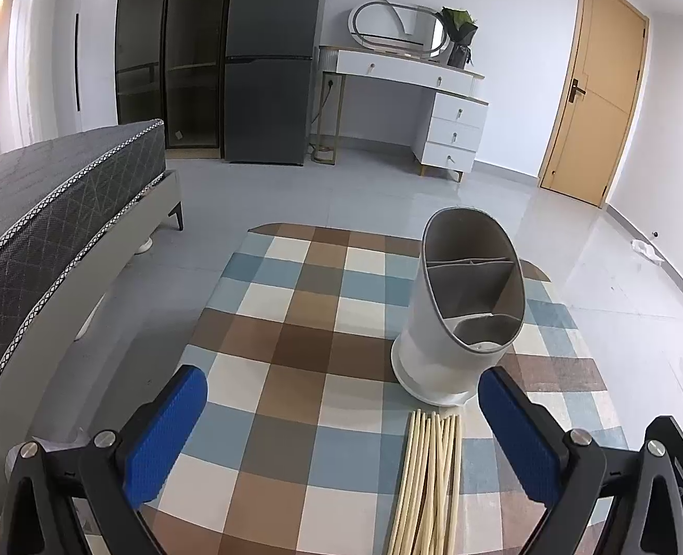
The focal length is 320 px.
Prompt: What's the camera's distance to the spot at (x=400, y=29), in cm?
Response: It's about 160.3 cm away.

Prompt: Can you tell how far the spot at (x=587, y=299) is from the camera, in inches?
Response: About 44.3 in from the camera.

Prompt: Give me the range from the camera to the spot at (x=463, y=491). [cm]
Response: It's 23.9 cm away.

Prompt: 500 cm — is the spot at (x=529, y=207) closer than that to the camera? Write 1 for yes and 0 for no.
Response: 1

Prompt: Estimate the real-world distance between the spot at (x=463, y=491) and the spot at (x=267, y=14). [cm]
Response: Close to 188.1 cm.

